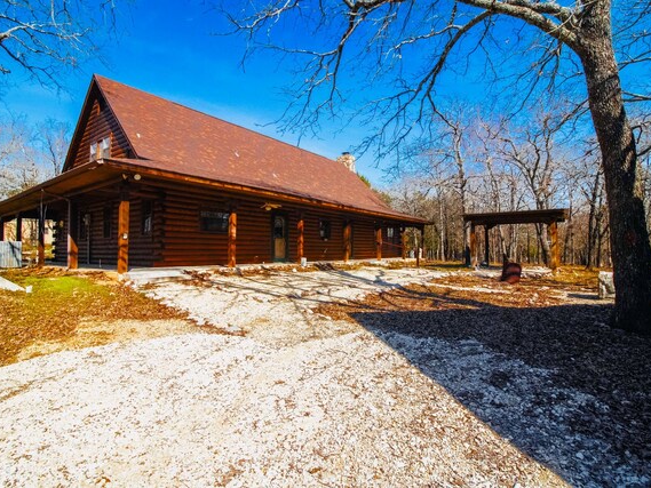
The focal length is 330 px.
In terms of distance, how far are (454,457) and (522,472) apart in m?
0.38

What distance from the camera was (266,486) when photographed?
6.15ft

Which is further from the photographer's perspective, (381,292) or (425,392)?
(381,292)

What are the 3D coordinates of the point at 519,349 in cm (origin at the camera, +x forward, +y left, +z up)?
(415, -244, -132)

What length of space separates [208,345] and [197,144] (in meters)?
10.9

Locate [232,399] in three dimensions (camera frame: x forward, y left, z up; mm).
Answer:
(2882, 829, -1386)

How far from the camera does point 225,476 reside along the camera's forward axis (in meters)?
1.95

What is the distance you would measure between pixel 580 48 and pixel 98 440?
7492 mm

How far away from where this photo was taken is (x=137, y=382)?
3.15m

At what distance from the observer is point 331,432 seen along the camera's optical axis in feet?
7.85

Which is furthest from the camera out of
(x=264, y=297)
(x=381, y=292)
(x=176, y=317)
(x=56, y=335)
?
(x=381, y=292)

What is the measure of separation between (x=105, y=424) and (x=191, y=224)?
9.94 m

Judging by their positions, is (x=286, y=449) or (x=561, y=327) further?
(x=561, y=327)

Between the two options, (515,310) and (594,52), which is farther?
(515,310)

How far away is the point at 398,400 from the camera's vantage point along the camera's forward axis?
113 inches

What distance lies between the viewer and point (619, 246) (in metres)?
4.88

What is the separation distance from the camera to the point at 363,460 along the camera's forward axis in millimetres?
2111

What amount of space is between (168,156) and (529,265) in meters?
18.8

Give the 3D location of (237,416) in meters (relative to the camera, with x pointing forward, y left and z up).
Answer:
(2.61, 0.71, -1.39)

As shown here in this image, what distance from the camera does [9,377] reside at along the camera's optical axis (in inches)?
128

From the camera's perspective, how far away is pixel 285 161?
695 inches

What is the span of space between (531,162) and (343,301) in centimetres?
2146

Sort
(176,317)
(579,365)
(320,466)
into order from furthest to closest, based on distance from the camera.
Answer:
(176,317), (579,365), (320,466)
